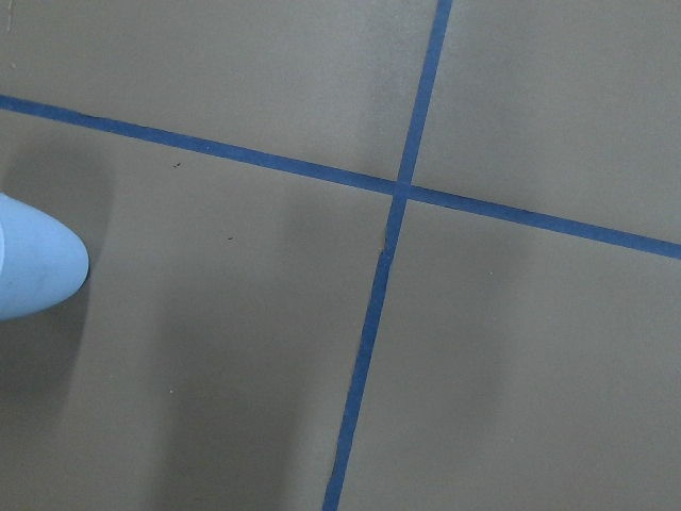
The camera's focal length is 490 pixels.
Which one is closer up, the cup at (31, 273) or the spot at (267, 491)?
cup at (31, 273)
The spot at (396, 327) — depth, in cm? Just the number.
34.0
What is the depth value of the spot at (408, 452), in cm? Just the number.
33.3
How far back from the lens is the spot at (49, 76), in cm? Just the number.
35.7
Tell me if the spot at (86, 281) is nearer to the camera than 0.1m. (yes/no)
No.
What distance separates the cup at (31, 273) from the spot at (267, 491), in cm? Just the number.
20.2
